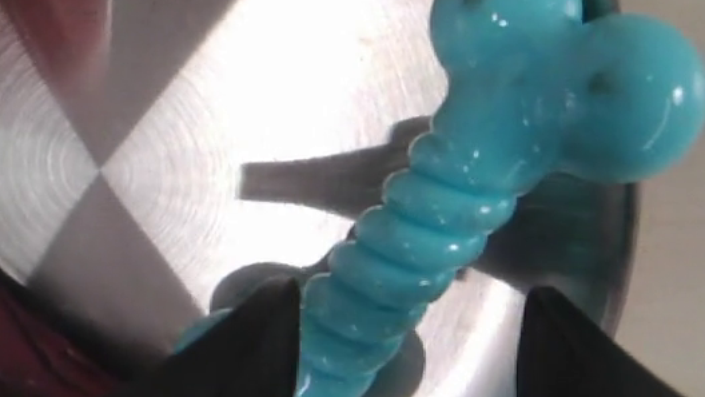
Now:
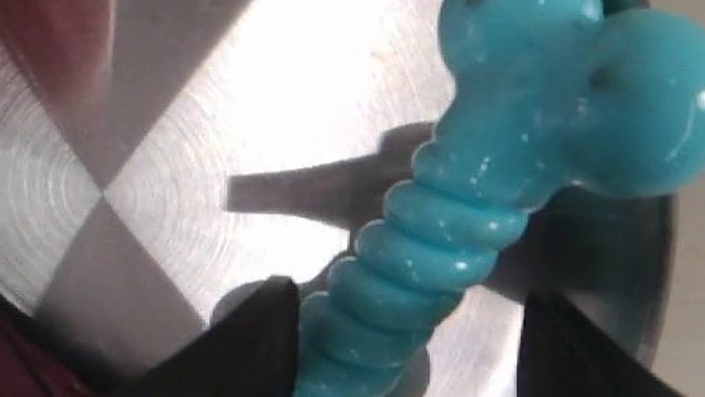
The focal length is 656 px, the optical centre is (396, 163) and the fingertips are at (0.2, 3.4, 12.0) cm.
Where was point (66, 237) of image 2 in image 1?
[63, 210]
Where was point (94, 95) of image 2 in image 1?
[93, 76]
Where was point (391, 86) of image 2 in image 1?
[378, 68]
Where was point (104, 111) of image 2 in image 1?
[103, 91]
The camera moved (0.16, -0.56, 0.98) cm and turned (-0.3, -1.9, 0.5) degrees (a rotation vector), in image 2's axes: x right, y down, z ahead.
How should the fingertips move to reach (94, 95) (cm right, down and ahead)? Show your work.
In image 1: (93, 76)
Lens distortion: small
Corrected for the turn = (93, 76) rotated by (0.3, 1.9, -0.5) degrees = (118, 76)
Shift in x = 118 - 94 = 24 px
Pixels from centre = 118 - 396 = -278 px
Depth = (focal length × move right - pixels from centre × move ahead) / shift = (656 × 0.16 - (-278) × 0.98) / 24 = (104.96 - (-272.44)) / 24 = 377.4 / 24 = 15.7 cm
Right of the camera = (x - centre x) × depth / focal length = (94 - 396) × 15.7 / 656 = -7.2 cm
Down from the camera = (y - centre y) × depth / focal length = (95 - 163) × 15.7 / 656 = -1.6 cm
Offset = (right, down, depth) - fingertips = (-7.2, -1.6, 15.7) - (0.2, 3.4, 12.0) = (-7.4, -5.0, 3.7) cm
Would the fingertips close on that exact spot? no
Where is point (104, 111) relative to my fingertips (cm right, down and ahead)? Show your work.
In image 1: (103, 91)
Lens distortion: small
Corrected for the turn = (103, 91) rotated by (0.3, 1.9, -0.5) degrees = (128, 91)
Shift in x = 128 - 104 = 24 px
Pixels from centre = 128 - 396 = -268 px
Depth = (focal length × move right - pixels from centre × move ahead) / shift = (656 × 0.16 - (-268) × 0.98) / 24 = (104.96 - (-262.64)) / 24 = 367.6 / 24 = 15.3 cm
Right of the camera = (x - centre x) × depth / focal length = (104 - 396) × 15.3 / 656 = -6.8 cm
Down from the camera = (y - centre y) × depth / focal length = (111 - 163) × 15.3 / 656 = -1.2 cm
Offset = (right, down, depth) - fingertips = (-6.8, -1.2, 15.3) - (0.2, 3.4, 12.0) = (-7.0, -4.6, 3.3) cm
Would the fingertips close on that exact spot? no
